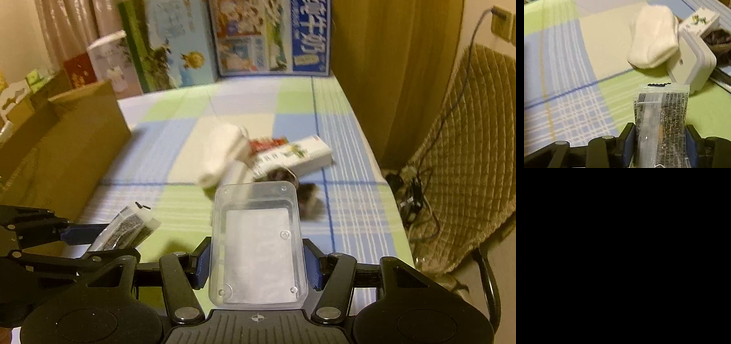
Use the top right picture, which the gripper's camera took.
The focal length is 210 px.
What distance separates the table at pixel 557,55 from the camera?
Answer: 337 mm
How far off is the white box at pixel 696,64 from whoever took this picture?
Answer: 229 mm
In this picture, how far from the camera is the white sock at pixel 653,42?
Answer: 261 mm
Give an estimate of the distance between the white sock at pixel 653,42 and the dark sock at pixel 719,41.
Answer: 93 mm
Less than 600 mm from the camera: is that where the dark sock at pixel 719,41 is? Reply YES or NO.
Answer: YES
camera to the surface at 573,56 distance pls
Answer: 331 mm
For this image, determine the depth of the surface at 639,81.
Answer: 289 mm
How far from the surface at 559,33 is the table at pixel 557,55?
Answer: 63 mm
